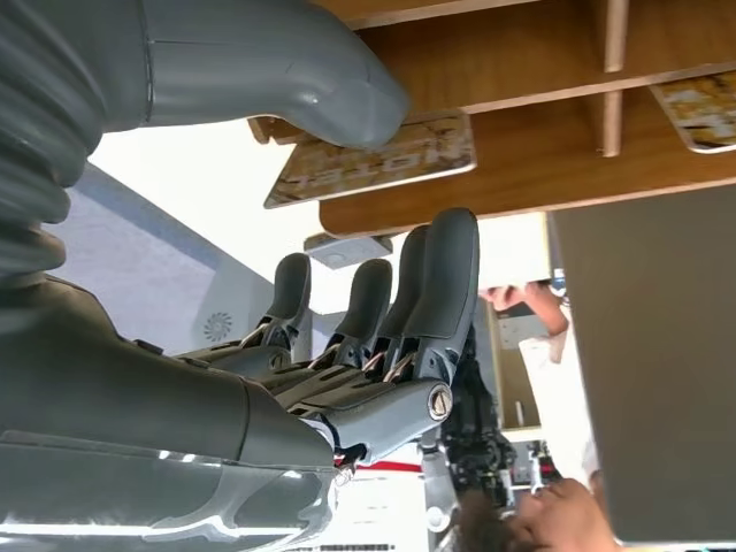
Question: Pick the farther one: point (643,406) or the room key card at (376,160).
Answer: point (643,406)

